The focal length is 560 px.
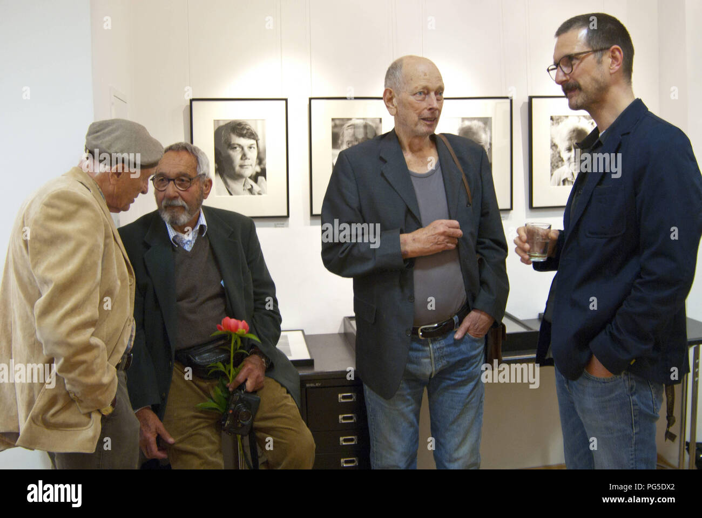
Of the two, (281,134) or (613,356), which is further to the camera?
(281,134)

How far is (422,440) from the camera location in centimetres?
345

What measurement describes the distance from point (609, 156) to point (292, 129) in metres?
1.98

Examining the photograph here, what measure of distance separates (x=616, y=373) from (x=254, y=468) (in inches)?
61.7

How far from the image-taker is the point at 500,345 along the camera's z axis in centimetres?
242

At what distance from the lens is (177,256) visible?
8.02ft

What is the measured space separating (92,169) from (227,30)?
171 cm

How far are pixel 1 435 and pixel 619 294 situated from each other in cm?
198

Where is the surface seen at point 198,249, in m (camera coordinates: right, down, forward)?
(-0.67, -0.04, 2.49)

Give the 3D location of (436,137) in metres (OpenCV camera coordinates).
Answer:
(0.36, -0.51, 2.37)

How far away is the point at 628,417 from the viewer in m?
1.79

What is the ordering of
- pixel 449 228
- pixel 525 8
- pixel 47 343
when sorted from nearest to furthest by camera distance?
1. pixel 47 343
2. pixel 449 228
3. pixel 525 8

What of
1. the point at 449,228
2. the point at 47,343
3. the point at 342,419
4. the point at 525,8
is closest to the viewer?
the point at 47,343

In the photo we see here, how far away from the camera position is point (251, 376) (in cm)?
237

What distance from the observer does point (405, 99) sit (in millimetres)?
2242

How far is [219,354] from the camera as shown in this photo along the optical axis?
2371 mm

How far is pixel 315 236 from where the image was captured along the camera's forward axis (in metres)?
3.43

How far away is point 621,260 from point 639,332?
24cm

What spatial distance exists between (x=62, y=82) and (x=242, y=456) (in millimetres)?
1766

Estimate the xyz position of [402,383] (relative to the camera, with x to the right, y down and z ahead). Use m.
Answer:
(0.21, 0.50, 2.24)

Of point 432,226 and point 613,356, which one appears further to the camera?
point 432,226

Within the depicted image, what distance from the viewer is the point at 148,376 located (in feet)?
7.30
